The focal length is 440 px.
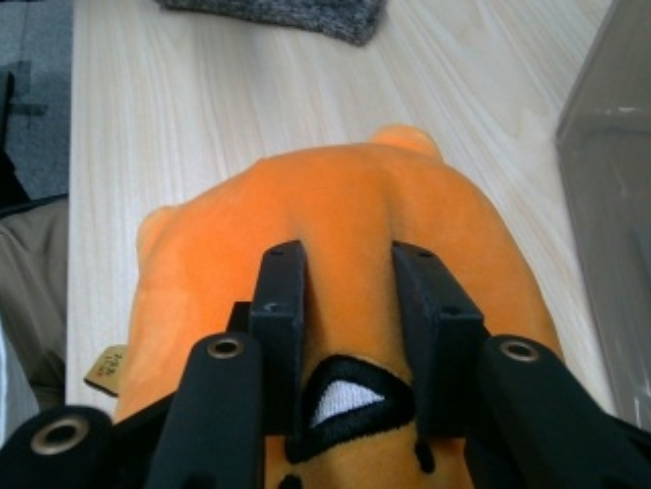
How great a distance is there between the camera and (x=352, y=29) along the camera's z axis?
0.27m

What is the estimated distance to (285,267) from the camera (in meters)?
0.09

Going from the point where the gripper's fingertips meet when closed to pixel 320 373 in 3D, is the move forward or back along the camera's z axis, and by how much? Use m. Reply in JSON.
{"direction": "back", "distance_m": 0.031}

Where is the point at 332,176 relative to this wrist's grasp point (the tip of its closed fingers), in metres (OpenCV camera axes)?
(-0.001, -0.025, 0.009)

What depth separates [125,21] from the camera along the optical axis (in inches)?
11.45

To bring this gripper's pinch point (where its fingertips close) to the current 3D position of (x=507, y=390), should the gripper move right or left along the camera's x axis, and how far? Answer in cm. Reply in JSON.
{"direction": "right", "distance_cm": 2.1}

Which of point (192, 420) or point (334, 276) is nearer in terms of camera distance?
point (192, 420)

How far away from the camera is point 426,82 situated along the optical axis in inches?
10.11

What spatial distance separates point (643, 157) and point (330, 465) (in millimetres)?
235

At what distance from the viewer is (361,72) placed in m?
0.26

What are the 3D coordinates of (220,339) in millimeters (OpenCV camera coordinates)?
(-16, 15, 69)

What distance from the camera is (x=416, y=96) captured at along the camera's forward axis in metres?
0.25

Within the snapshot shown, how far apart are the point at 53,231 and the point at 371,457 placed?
0.32 metres

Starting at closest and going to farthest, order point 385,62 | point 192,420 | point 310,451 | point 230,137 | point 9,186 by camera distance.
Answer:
point 192,420 < point 310,451 < point 230,137 < point 385,62 < point 9,186

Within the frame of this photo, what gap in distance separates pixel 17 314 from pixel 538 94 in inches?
13.73

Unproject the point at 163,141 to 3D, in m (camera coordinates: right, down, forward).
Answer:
(-0.090, -0.057, 0.241)

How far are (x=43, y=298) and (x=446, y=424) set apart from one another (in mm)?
299

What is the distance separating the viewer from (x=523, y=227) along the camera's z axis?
21.2 centimetres

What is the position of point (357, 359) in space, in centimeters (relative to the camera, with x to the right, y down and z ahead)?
(0.6, 2.1, 8.3)

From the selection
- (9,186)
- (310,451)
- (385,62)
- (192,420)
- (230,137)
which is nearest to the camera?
(192,420)

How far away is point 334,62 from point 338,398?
0.764 ft

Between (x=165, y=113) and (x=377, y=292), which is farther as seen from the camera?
(x=165, y=113)

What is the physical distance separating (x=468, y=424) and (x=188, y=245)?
0.253 feet

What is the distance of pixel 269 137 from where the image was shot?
9.47 inches

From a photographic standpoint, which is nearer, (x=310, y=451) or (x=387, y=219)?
(x=310, y=451)

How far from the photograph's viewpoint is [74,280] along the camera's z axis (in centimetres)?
20.3

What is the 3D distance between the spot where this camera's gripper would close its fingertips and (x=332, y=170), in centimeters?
3.0
